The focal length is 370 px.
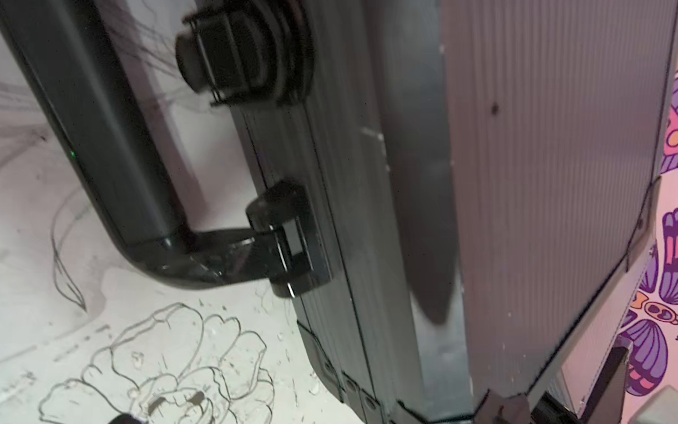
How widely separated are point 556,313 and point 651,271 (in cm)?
43.7

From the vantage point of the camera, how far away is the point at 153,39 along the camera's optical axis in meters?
0.133

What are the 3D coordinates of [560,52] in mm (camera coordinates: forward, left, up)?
(126, -70, 47)

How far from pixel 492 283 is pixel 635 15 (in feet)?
0.421

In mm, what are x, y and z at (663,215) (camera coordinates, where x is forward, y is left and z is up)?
(441, -359, -5)

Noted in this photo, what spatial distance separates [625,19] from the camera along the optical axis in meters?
0.157

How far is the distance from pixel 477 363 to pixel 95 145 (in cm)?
13.7

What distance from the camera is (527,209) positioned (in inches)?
5.06

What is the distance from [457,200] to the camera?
99mm

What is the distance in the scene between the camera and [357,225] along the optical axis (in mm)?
112

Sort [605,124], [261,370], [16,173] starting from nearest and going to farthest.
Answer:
1. [16,173]
2. [605,124]
3. [261,370]

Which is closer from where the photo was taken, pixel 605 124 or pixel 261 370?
pixel 605 124

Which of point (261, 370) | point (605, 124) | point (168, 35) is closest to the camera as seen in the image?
point (168, 35)

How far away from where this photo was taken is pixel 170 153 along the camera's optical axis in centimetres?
14.4

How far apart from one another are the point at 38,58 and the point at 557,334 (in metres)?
0.215

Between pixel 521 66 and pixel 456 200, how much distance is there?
0.042 metres

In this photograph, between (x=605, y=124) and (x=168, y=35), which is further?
(x=605, y=124)

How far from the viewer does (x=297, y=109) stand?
111 mm

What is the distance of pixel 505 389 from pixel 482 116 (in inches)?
3.80

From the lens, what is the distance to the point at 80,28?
104 mm

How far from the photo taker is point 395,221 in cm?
9.9

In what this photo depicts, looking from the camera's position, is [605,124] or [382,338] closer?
[382,338]

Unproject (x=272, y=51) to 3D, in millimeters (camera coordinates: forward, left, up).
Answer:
(97, 18, 39)
